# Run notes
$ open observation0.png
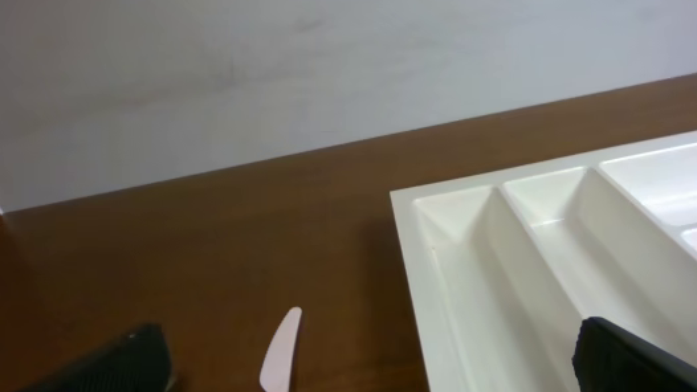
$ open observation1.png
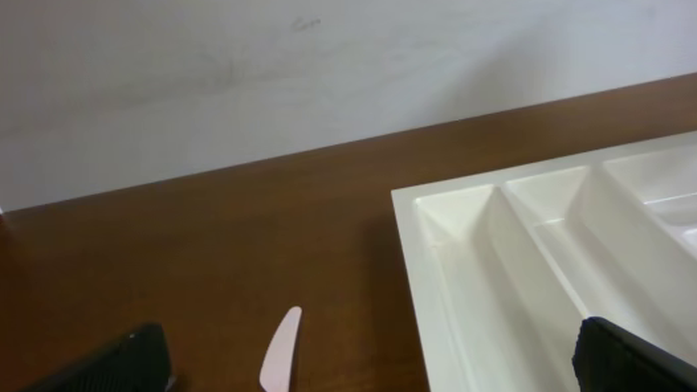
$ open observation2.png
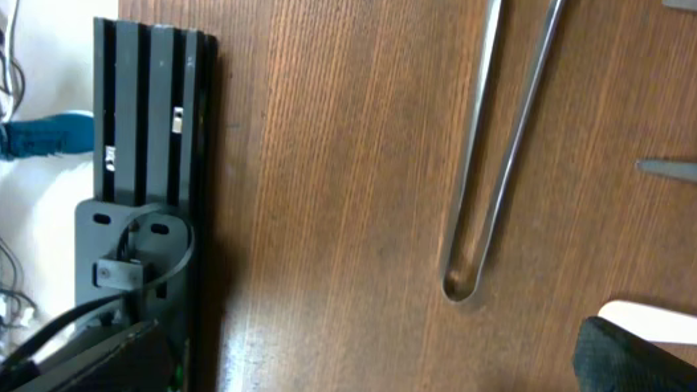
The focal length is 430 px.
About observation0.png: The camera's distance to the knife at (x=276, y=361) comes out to 31.5 centimeters.
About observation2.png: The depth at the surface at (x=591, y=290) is 24.8 centimeters.
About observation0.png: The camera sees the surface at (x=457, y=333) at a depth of 30.2 centimeters.
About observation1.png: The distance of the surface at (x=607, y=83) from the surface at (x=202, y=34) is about 56.2 centimeters.
